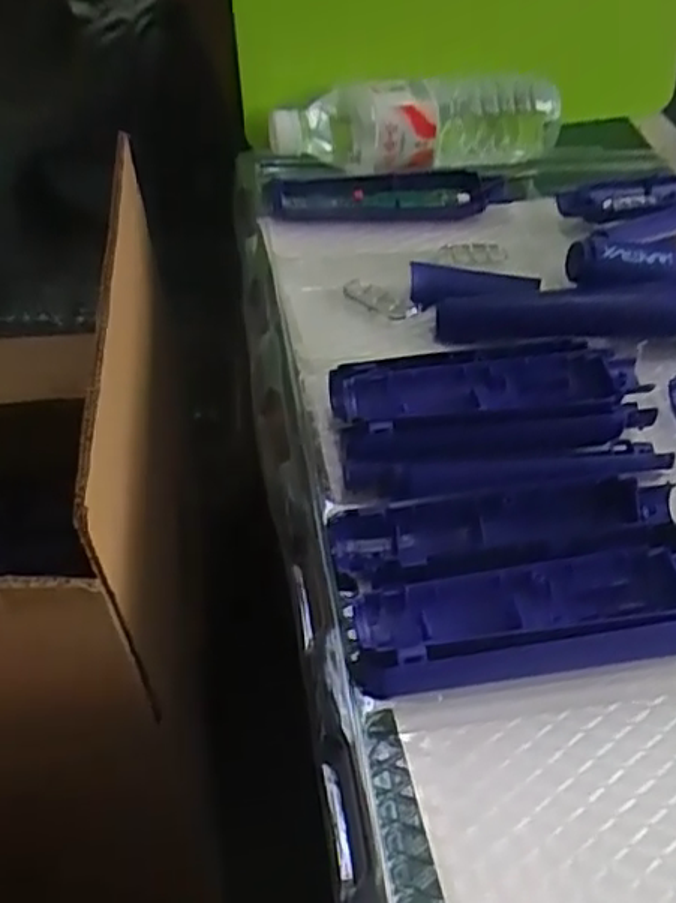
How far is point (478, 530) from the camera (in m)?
0.401
